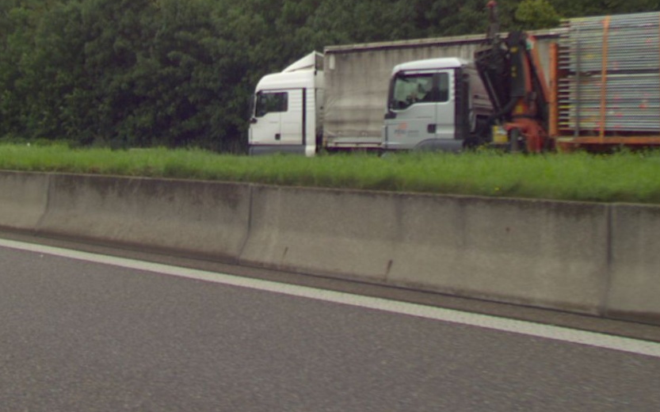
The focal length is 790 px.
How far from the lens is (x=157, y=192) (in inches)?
357

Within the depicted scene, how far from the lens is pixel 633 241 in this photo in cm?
629

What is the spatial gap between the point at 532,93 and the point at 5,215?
9705 mm

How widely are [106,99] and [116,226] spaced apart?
4619 centimetres

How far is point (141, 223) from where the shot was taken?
912 cm

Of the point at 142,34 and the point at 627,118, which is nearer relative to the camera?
the point at 627,118

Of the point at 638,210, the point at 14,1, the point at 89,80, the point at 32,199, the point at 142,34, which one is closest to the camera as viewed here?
the point at 638,210

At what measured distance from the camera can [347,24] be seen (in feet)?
136

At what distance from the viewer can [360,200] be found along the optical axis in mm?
7549

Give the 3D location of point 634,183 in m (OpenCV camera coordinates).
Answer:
(2.38, -0.20, 6.72)

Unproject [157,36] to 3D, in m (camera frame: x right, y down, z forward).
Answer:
(-11.49, -10.85, 50.83)

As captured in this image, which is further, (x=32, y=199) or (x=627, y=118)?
(x=627, y=118)

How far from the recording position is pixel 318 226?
306 inches

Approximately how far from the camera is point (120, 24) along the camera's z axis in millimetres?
51362

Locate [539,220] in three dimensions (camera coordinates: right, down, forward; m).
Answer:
(1.62, 0.09, 6.59)

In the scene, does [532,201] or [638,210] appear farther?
[532,201]

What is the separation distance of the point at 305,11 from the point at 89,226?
116 ft

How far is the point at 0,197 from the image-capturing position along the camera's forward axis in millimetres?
10758

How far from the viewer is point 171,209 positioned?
8839mm

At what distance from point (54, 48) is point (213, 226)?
167 feet

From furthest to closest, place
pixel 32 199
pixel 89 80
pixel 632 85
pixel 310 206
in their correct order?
pixel 89 80 → pixel 632 85 → pixel 32 199 → pixel 310 206

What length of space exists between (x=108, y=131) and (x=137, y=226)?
49973 mm

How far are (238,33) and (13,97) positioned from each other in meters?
27.1
